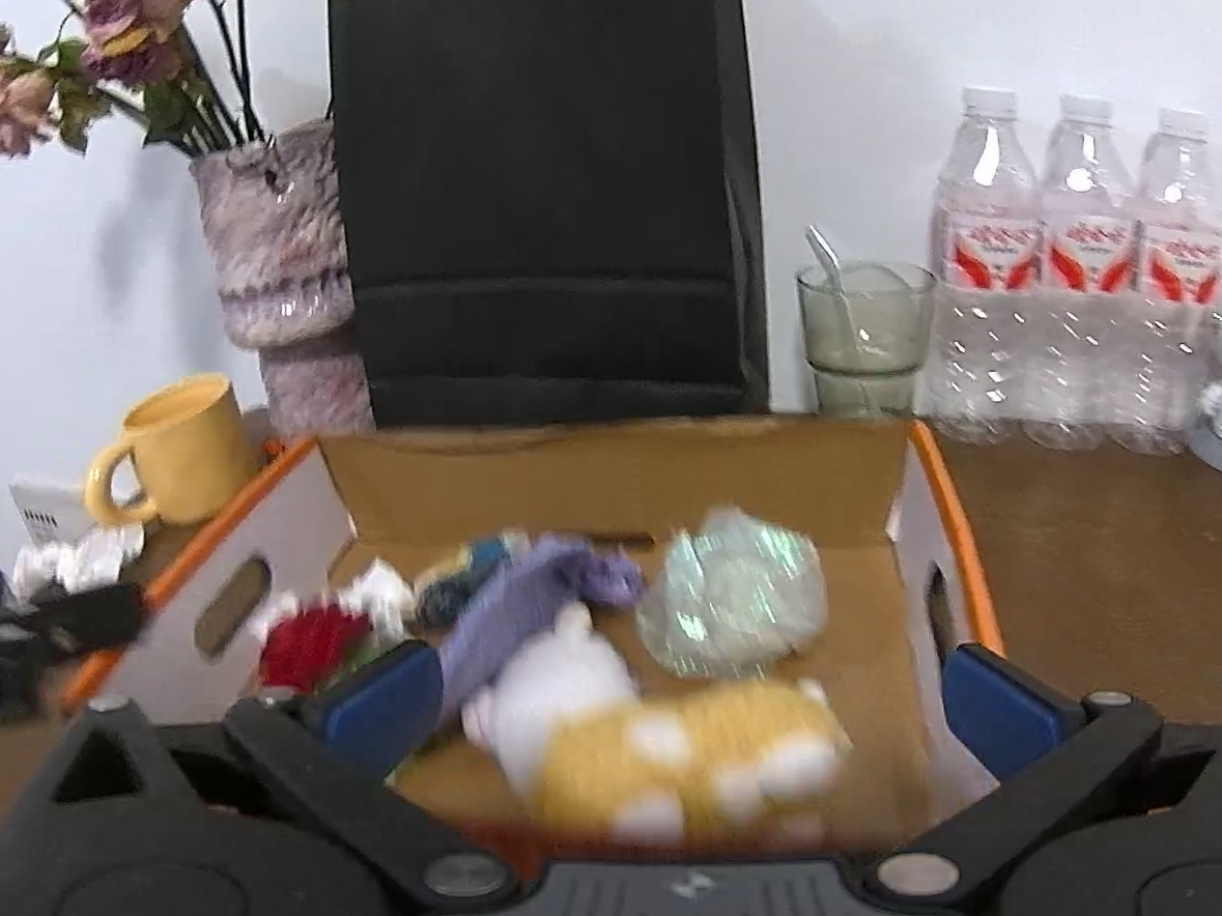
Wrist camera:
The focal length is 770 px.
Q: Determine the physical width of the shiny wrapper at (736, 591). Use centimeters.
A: Approximately 6.5 cm.
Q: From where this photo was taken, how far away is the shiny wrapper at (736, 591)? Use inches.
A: Approximately 11.1 in.
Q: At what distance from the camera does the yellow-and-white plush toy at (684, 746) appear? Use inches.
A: Approximately 8.5 in.
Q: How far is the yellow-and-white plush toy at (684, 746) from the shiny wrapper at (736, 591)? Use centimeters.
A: Approximately 7.7 cm.
